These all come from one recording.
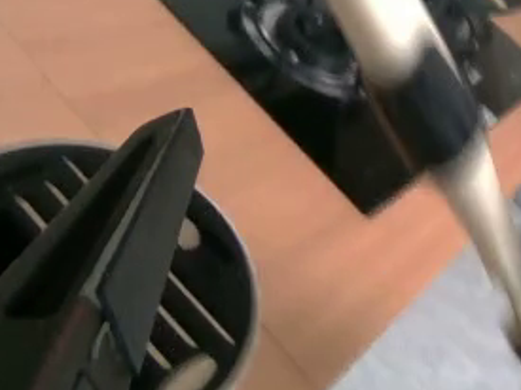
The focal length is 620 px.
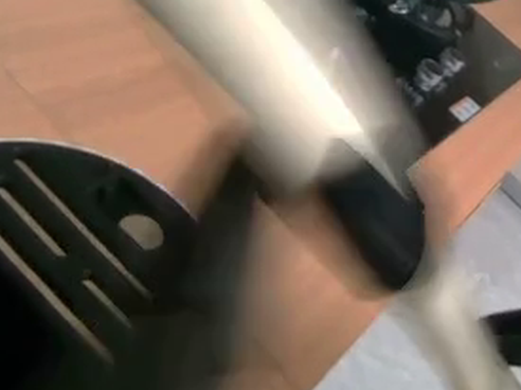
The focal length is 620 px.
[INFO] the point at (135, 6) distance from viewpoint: 71.8cm.
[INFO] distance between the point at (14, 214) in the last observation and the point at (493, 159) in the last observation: 67.9cm.
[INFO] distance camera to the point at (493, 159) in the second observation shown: 80.3cm.
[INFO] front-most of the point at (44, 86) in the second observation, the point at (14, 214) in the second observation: The point at (14, 214) in the second observation.
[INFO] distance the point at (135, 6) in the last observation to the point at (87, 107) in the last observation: 18.7cm.
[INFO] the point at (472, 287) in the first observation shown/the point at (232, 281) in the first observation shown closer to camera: The point at (232, 281) in the first observation shown.
